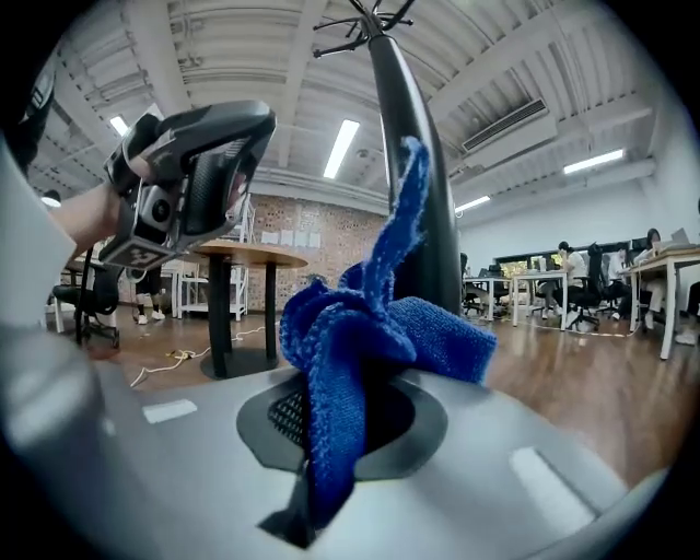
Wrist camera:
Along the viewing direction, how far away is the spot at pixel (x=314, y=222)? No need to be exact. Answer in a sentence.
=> The distance between the lens and the spot at pixel (x=314, y=222) is 326 centimeters.
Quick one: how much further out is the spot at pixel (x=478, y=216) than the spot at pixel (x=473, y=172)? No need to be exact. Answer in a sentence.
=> The spot at pixel (x=478, y=216) is farther from the camera than the spot at pixel (x=473, y=172) by 120 centimeters.
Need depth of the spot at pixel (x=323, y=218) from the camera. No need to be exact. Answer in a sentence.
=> The range from the camera to the spot at pixel (x=323, y=218) is 333 centimeters.
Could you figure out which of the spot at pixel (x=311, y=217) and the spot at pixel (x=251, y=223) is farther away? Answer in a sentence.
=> From the camera's viewpoint, the farther of the spot at pixel (x=311, y=217) and the spot at pixel (x=251, y=223) is the spot at pixel (x=311, y=217).
